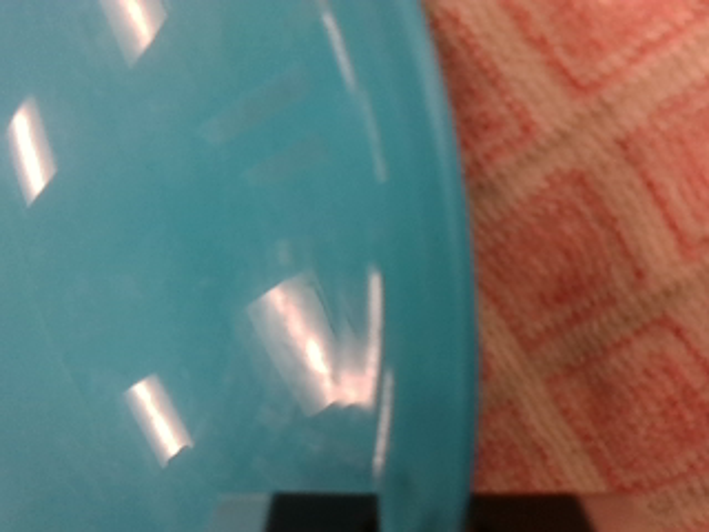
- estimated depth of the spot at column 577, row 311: 3.1 inches
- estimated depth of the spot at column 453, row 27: 3.0 inches
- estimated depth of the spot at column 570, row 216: 3.0 inches
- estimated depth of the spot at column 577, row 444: 3.2 inches
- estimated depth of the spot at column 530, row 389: 3.3 inches
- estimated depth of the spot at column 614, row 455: 3.1 inches
